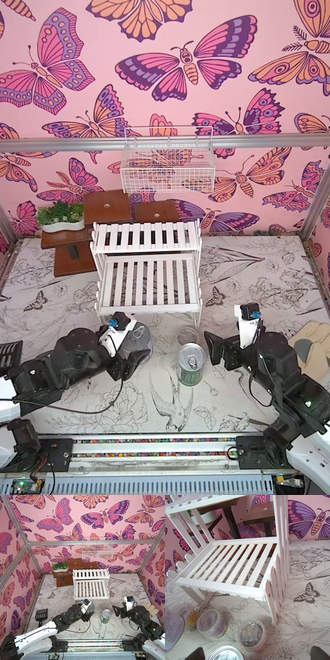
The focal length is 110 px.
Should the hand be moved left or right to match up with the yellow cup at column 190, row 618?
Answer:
Left.
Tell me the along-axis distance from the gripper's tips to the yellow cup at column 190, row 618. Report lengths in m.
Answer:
0.218 metres.
